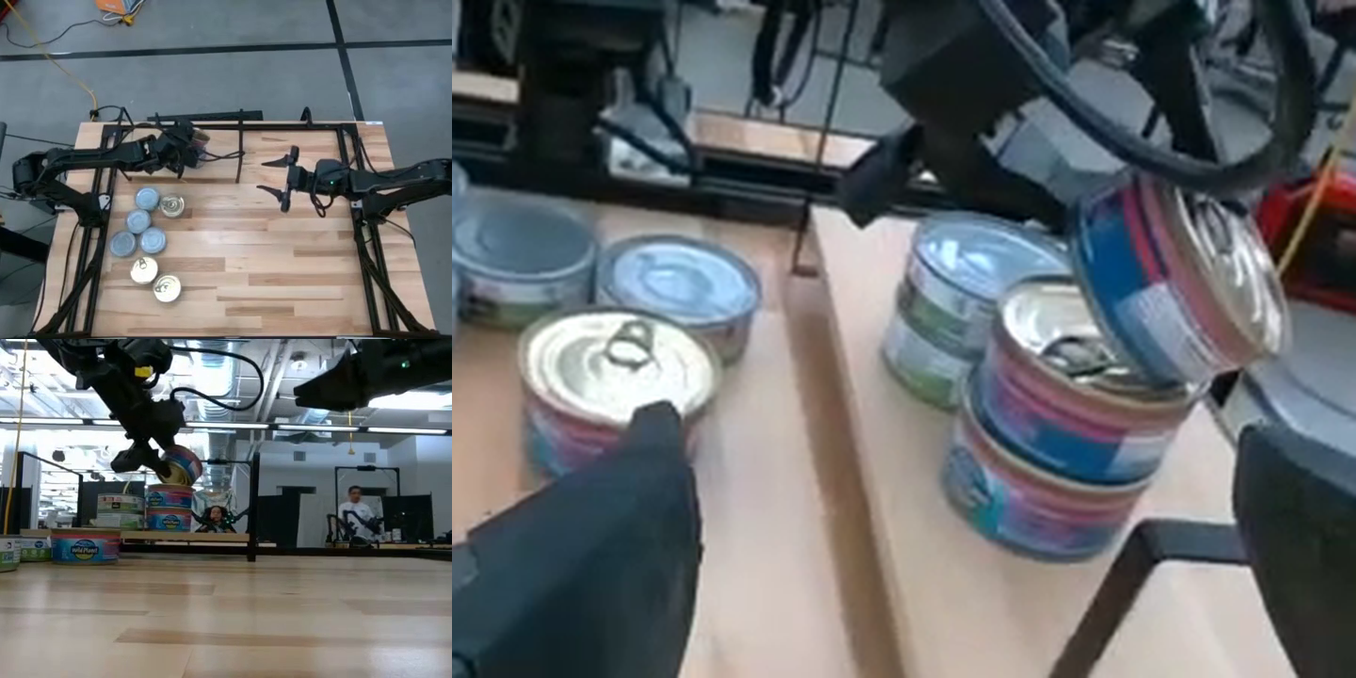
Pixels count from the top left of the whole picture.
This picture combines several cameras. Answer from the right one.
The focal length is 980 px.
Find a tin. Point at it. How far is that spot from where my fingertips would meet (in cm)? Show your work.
Where the fingertips would meet: pixel (986, 458), depth: about 10.9 cm
Tin: pixel (1179, 281), depth: about 30.5 cm
Forward = object depth - fingertip depth = 30.5 - 10.9 = 19.6 cm
Right of the fingertips: about 8.0 cm
Down from the fingertips: about -2.2 cm
Straight-line distance = sqrt(forward^2 + right^2 + down^2) = sqrt(19.6^2 + 8.0^2 + (-2.2)^2) = 21.3 cm
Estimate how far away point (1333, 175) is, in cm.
276.9
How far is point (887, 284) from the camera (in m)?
0.54
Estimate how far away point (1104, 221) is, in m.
0.32
